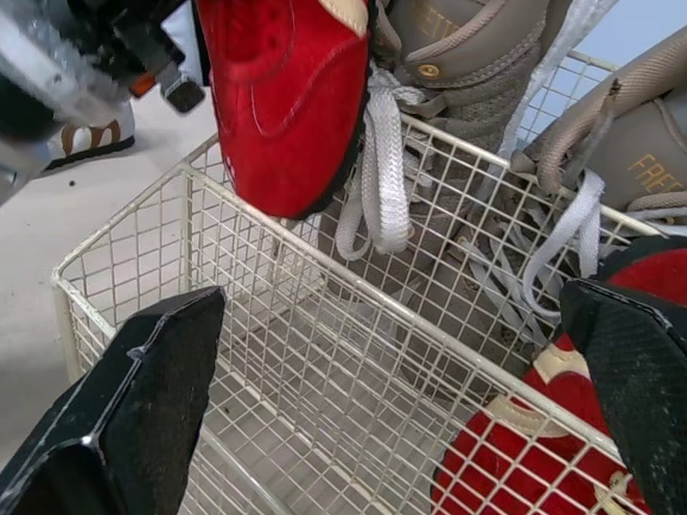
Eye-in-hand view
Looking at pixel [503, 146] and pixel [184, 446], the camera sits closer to pixel [184, 446].
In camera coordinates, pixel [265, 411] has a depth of 29 centimeters.
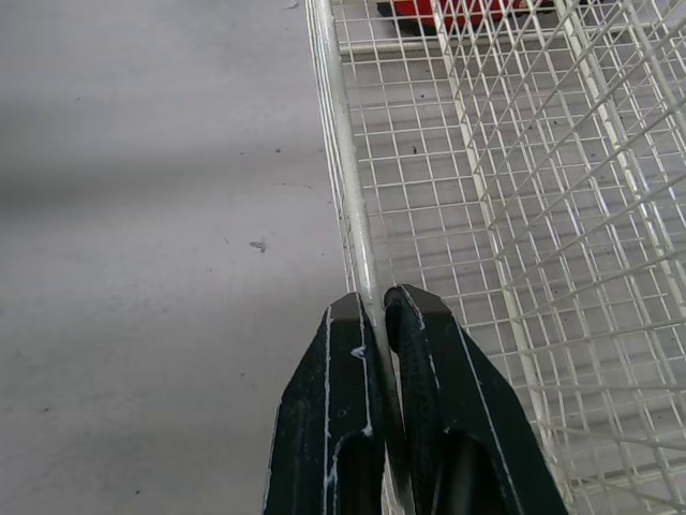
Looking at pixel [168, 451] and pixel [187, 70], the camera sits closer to pixel [168, 451].
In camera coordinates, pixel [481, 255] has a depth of 20 centimeters.
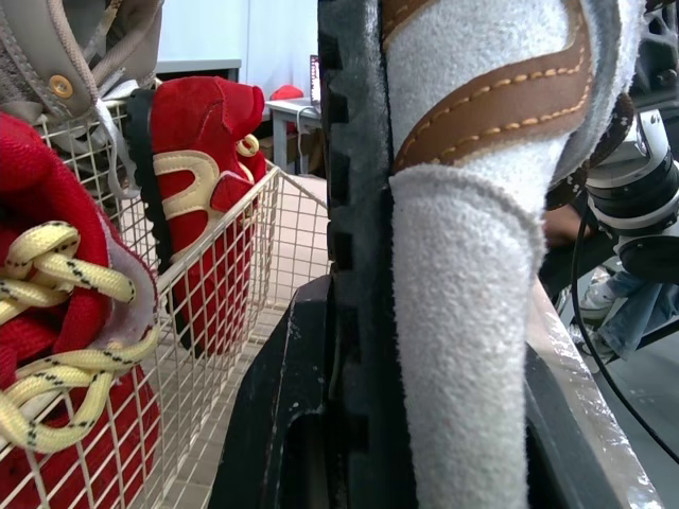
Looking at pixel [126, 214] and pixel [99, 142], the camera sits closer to pixel [99, 142].
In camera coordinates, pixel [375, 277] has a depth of 6 centimeters.
